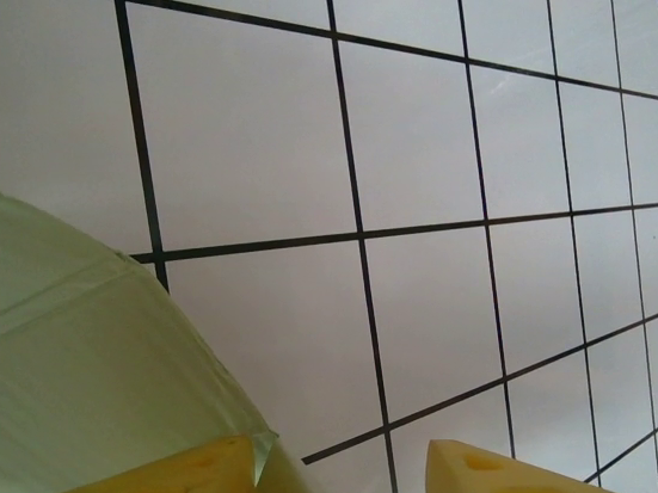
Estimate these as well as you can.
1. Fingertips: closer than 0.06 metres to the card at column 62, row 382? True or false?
False.
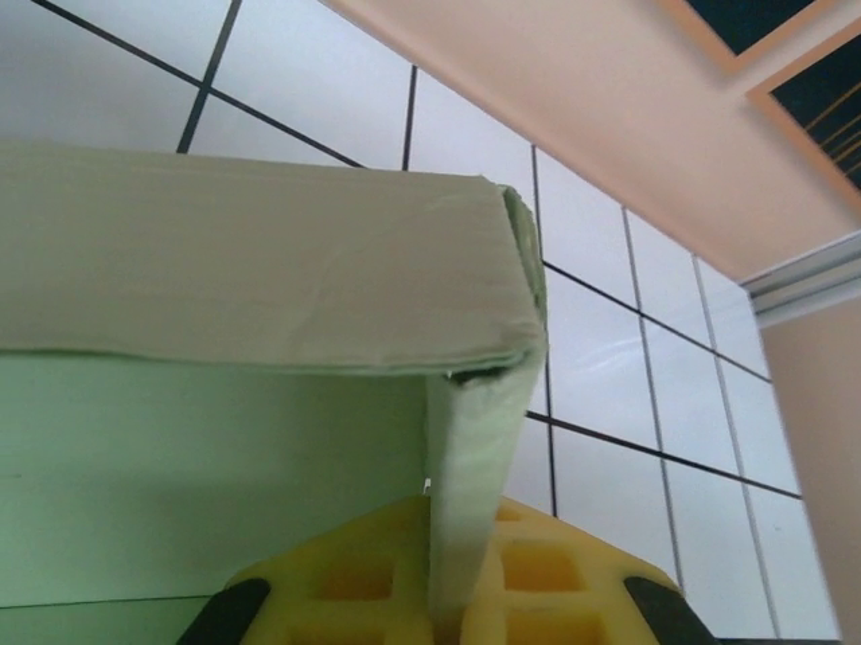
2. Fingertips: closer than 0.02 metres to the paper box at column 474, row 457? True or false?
False.
